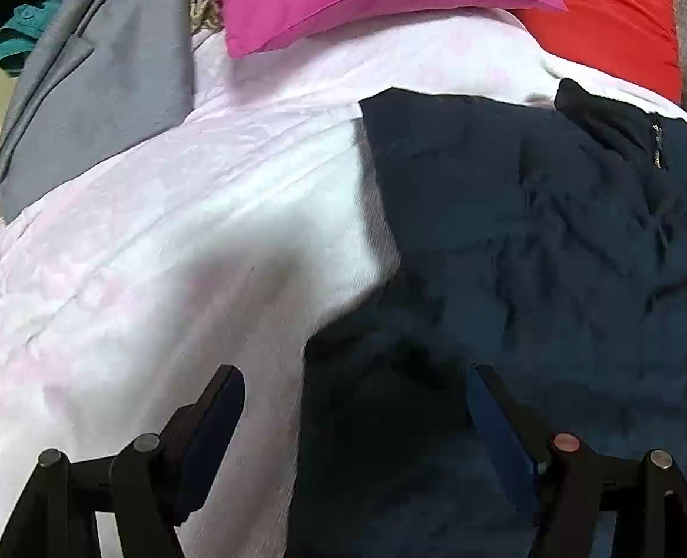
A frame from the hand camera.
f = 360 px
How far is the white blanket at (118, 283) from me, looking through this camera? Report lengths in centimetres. 21.6 cm
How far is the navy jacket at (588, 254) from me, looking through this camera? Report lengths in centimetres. 15.5 cm
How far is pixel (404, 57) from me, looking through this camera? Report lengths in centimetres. 36.1 cm
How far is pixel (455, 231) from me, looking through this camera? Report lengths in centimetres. 17.0 cm
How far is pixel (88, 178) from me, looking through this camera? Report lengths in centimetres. 31.6 cm
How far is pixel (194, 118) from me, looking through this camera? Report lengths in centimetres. 37.0 cm
